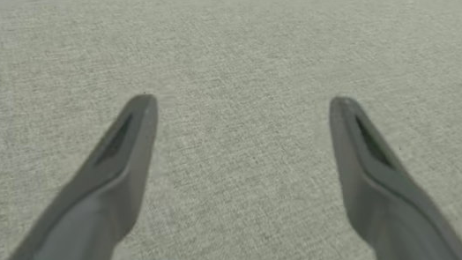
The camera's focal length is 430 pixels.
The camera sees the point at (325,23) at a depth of 31.1 cm.
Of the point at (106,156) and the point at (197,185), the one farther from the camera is the point at (197,185).
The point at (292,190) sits 18.2 cm from the camera.
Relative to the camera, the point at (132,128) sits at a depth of 9.0 cm.
